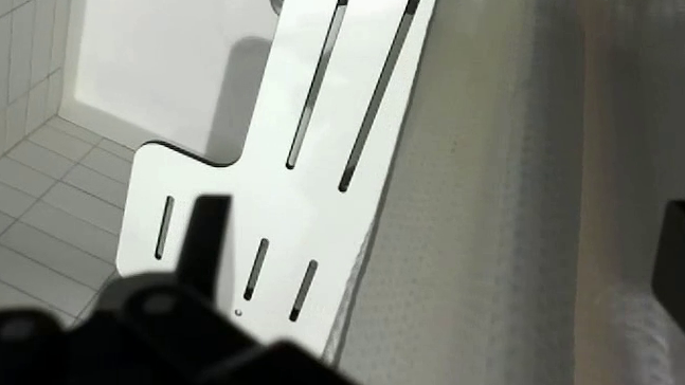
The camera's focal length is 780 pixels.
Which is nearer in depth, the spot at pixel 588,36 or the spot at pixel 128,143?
the spot at pixel 588,36
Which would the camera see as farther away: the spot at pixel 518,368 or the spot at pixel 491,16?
the spot at pixel 491,16
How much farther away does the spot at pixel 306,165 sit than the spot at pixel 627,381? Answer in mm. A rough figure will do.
933 millimetres
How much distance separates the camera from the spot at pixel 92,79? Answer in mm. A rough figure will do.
1818 millimetres
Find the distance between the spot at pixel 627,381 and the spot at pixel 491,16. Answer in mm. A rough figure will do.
287 millimetres
